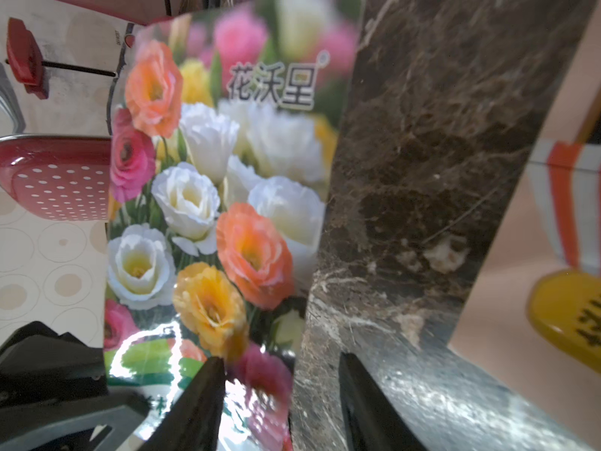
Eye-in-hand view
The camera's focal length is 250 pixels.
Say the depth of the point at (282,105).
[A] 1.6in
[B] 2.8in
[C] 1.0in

B

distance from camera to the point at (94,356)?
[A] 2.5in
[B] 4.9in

B

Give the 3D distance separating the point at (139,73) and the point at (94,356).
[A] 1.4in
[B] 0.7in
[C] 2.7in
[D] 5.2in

D

